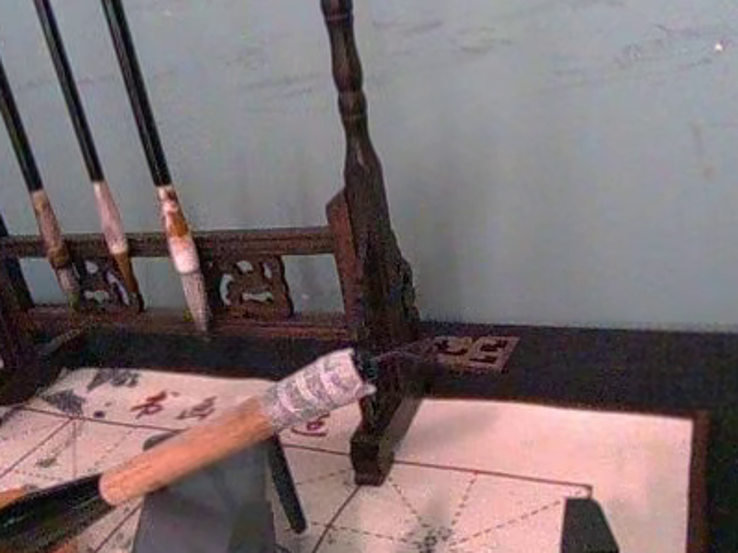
Question: Does the spot at pixel <609, 121> fall at a range of less than 80 cm from the camera? Write 1 for yes and 0 for no.
Answer: 1

Question: Does the spot at pixel <657, 356> fall at a range of less than 80 cm from the camera? Write 1 for yes and 0 for no.
Answer: 1

Question: Does the spot at pixel <640, 542> fall at a range of less than 20 cm from the camera? Write 1 for yes and 0 for no.
Answer: 0

Question: Does the spot at pixel <219, 291> fall at a range of less than 20 cm from the camera? Write 1 for yes and 0 for no.
Answer: 0

